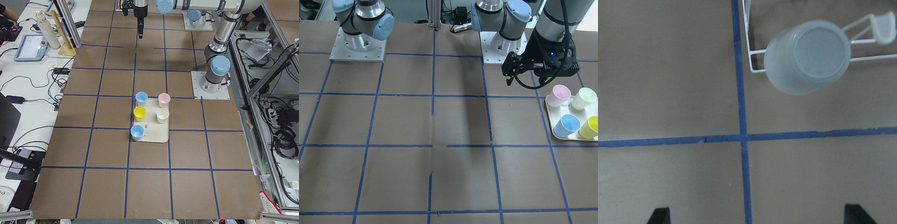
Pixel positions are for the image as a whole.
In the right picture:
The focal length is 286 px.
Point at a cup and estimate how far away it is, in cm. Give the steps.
Position in the image: (809, 56)
Edges: (795, 27), (820, 87)
Apparent span = sqrt((820 - 795)^2 + (87 - 27)^2) = 65 px
Actual span: about 6.0 cm
Distance from the camera = focal length * actual span / apparent span = 286 * 6.0 / 65 = 26.4 cm
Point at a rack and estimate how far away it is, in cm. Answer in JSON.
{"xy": [748, 36], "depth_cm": 40.5}
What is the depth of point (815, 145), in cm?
40.5
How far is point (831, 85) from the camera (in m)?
0.402
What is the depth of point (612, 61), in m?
0.413
